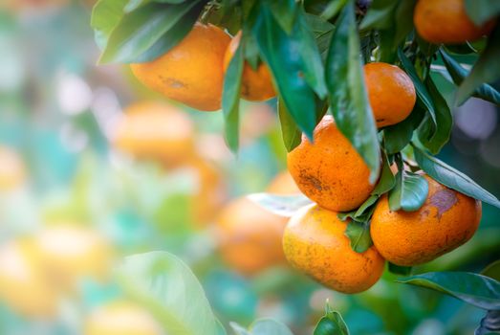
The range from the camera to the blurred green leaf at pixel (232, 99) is 57.6 centimetres.
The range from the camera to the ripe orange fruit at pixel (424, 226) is 67.1 centimetres.
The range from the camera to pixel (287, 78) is 56.4 centimetres.
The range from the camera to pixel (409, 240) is 67.3 centimetres.
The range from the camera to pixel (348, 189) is 67.8 centimetres.
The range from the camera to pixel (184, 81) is 62.7 centimetres.
